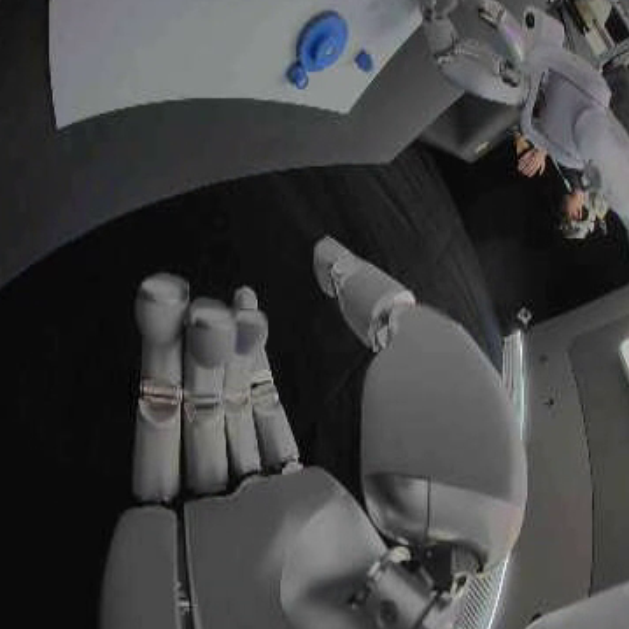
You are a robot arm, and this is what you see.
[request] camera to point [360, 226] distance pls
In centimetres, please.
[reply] 80.7cm
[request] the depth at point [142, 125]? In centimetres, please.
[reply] 14.7cm
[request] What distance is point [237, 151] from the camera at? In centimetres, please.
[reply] 25.3cm
